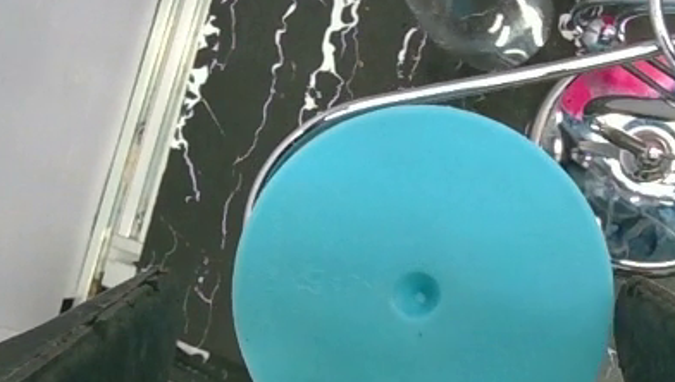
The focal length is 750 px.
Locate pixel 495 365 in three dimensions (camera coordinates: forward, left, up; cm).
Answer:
(14.2, -3.1, -3.4)

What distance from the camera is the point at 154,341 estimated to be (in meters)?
0.140

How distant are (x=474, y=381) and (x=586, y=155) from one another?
0.329 m

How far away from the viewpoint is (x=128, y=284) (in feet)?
0.447

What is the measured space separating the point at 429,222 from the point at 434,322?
2.0 cm

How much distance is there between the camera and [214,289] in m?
0.533

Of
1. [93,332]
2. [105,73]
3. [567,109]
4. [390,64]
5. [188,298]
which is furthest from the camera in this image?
[105,73]

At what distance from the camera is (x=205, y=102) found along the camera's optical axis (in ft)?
1.786

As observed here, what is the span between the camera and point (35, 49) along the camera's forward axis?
0.507 meters

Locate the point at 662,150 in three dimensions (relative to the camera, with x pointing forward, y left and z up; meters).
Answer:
(0.423, -0.192, 0.024)

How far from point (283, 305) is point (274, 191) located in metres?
0.023

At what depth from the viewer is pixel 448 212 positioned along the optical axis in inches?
5.68

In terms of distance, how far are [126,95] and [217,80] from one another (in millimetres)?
109

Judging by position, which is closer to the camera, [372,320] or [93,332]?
[93,332]

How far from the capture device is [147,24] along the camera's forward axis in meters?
0.609

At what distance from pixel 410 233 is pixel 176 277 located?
419mm

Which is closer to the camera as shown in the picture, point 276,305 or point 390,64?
point 276,305

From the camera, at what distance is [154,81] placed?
1.950 feet

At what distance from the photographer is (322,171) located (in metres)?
0.150

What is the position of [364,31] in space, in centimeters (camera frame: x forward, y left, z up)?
(51.1, -2.0, 10.8)

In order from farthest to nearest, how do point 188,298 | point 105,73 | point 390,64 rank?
point 105,73, point 188,298, point 390,64

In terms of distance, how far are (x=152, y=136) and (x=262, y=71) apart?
0.349ft
